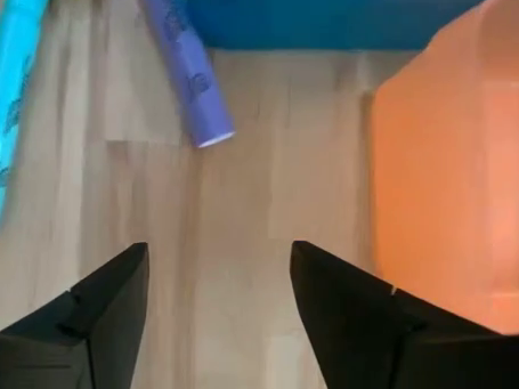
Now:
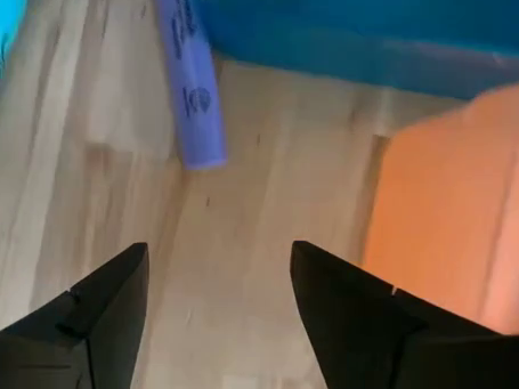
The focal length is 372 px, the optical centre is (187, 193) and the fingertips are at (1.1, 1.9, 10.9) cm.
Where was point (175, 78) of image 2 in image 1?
[174, 71]
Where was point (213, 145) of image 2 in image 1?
[219, 121]
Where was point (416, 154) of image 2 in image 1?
[398, 97]
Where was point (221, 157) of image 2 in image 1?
[228, 131]
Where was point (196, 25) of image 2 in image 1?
[186, 24]
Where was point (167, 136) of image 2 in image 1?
[175, 124]
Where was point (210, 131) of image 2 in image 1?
[214, 109]
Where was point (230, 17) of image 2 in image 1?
[214, 11]
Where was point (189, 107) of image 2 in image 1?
[193, 92]
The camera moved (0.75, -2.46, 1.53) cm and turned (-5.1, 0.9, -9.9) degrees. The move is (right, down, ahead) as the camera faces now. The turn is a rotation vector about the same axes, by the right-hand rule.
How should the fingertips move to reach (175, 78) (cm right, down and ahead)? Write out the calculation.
Match in image 1: (174, 71)
Lens distortion: small
With the camera's turn undone = (174, 71) rotated by (5.1, -0.9, 9.9) degrees = (192, 32)
Shift in y = 32 − 78 = -46 px
Pixels from centre = 32 − 193 = -161 px
Depth = (focal length × move down − pixels from centre × move ahead) / shift = (372 × (-2.46) − (-161) × 1.53) / (-46) = (-915.12 − (-246.33)) / (-46) = -668.79 / (-46) = 14.5 cm
Right of the camera = (x − centre x) × depth / focal length = (175 − 187) × 14.5 / 372 = -0.5 cm
Down from the camera = (y − centre y) × depth / focal length = (78 − 193) × 14.5 / 372 = -4.5 cm
From the fingertips = (right, down, depth) − fingertips = (-0.5, -4.5, 14.5) − (1.1, 1.9, 10.9) = (-1.6, -6.4, 3.6) cm
Between the fingers? no
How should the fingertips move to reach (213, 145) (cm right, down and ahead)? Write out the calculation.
Match in image 1: (219, 121)
Lens distortion: small
With the camera's turn undone = (219, 121) rotated by (5.1, -0.9, 9.9) degrees = (229, 93)
Shift in y = 93 − 145 = -52 px
Pixels from centre = 93 − 193 = -100 px
Depth = (focal length × move down − pixels from centre × move ahead) / shift = (372 × (-2.46) − (-100) × 1.53) / (-52) = (-915.12 − (-153)) / (-52) = -762.12 / (-52) = 14.7 cm
Right of the camera = (x − centre x) × depth / focal length = (213 − 187) × 14.7 / 372 = 1.0 cm
Down from the camera = (y − centre y) × depth / focal length = (145 − 193) × 14.7 / 372 = -1.9 cm
From the fingertips = (right, down, depth) − fingertips = (1.0, -1.9, 14.7) − (1.1, 1.9, 10.9) = (-0.1, -3.8, 3.8) cm
Between the fingers? no
